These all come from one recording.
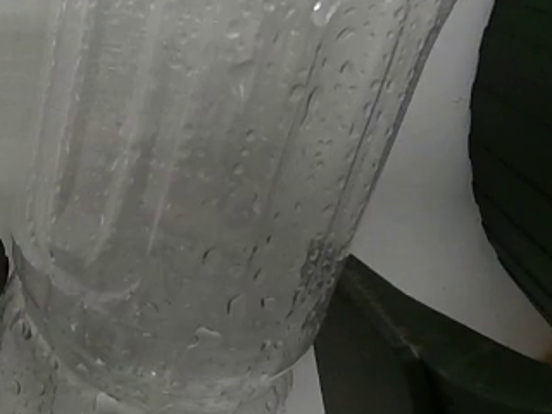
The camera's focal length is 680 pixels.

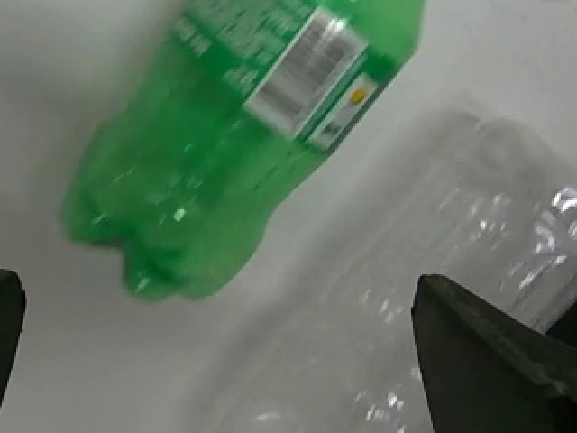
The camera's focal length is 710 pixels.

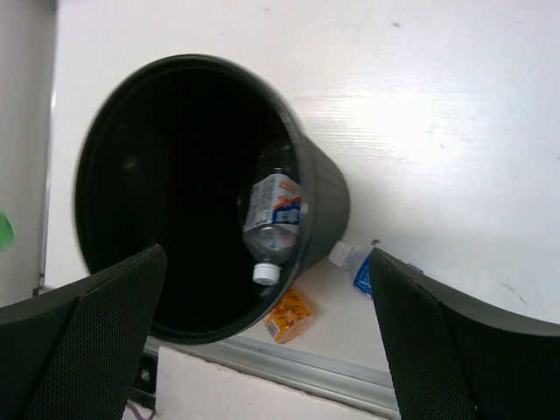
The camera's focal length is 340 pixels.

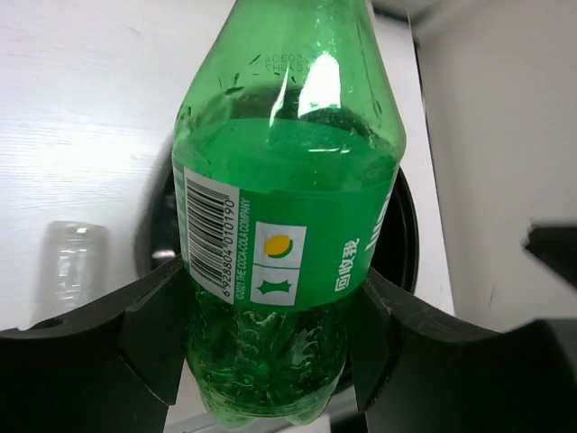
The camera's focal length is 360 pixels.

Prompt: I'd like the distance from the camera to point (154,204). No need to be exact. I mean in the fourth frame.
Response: 18 in

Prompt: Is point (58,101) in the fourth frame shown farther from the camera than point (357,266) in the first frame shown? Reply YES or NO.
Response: YES

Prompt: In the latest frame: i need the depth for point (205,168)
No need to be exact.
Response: 3 in

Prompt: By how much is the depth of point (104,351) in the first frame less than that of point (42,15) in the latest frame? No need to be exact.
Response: 13 in

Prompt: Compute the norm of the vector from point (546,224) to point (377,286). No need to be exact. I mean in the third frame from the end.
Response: 3 in

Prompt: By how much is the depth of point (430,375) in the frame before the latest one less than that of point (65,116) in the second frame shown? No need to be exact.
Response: 6 in

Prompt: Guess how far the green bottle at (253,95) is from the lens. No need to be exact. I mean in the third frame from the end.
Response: 7 in

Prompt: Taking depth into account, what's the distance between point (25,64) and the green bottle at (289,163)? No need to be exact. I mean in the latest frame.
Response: 19 in

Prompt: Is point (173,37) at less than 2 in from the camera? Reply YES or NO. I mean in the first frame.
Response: NO

